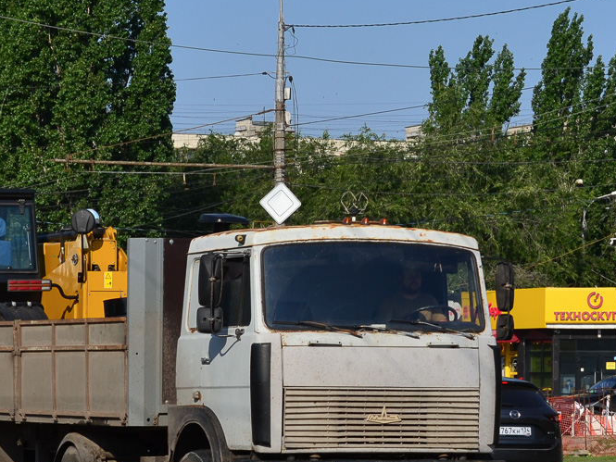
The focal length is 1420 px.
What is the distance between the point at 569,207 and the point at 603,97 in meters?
5.51

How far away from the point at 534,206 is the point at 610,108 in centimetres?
599

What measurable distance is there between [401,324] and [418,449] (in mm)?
950

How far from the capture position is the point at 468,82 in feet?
231

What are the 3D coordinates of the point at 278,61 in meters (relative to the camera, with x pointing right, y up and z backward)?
(-0.56, 3.20, -26.99)

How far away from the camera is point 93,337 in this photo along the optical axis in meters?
12.2

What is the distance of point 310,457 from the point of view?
1043cm

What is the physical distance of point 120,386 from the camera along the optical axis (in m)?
11.7

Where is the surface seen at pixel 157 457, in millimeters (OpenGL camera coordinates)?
(-1240, -1868, -11626)

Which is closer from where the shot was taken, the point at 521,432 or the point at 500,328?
the point at 500,328

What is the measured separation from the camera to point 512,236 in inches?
2376

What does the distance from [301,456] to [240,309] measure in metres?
1.21

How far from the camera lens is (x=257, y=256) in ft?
35.5

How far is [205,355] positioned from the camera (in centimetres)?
1118

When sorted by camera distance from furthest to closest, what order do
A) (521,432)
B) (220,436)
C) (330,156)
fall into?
(330,156)
(521,432)
(220,436)

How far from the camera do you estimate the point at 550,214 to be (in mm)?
61074

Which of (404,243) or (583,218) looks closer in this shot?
(404,243)

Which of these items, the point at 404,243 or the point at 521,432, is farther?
the point at 521,432

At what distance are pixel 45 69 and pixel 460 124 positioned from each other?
21228mm

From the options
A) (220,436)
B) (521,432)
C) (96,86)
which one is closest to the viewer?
(220,436)

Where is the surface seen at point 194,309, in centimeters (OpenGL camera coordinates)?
(-92, -64, -1154)

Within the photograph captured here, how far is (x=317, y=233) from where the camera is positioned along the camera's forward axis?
11.0 metres

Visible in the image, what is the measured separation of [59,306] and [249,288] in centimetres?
728
